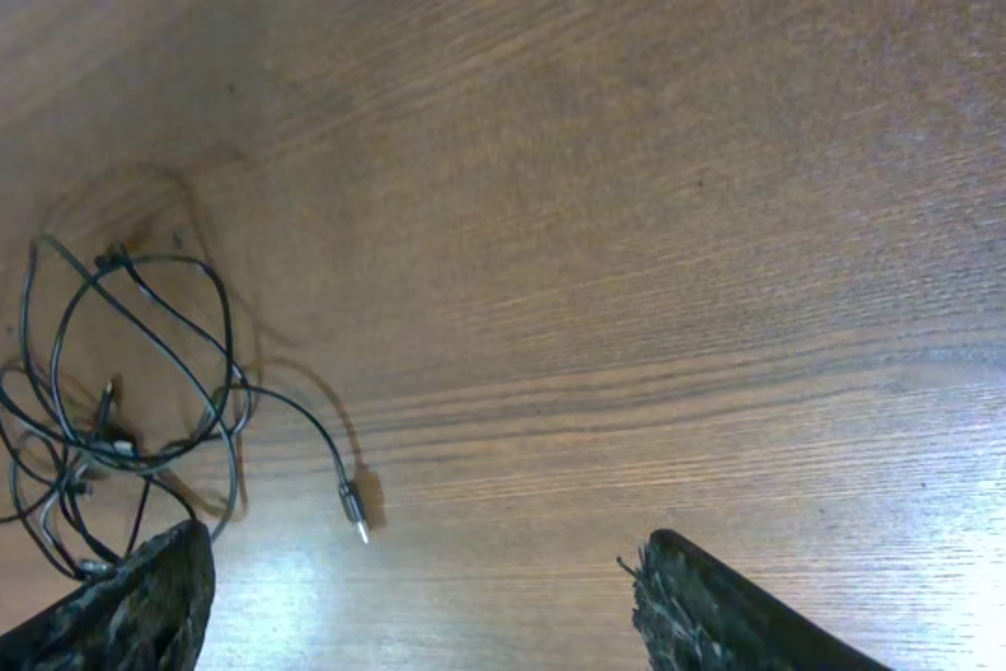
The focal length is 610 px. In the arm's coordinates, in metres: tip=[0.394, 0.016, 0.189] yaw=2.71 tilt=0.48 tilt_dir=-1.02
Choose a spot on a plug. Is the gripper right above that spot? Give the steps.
Plug: at (349, 492)
Spot straight below the gripper: (607, 344)
Error right in the image ≈ -0.137 m
Error up in the image ≈ -0.097 m
Image right, in the arm's axes = (cos(yaw), sin(yaw)) = (cos(2.71), sin(2.71)) = (-0.908, 0.418)
Image up, in the arm's axes = (-sin(yaw), cos(yaw)) = (-0.418, -0.908)
Move = error right × image right + error up × image up = -0.137 × (-0.908, 0.418) + (-0.097) × (-0.418, -0.908) = (0.165, 0.031) m
Target = tip + move = (0.394, 0.016) + (0.165, 0.031) = (0.559, 0.047) m
Length of the move = √(0.165² + 0.031²) = 0.168 m
Lined up (within 0.02 m)? 0.168 ≥ 0.02, so no
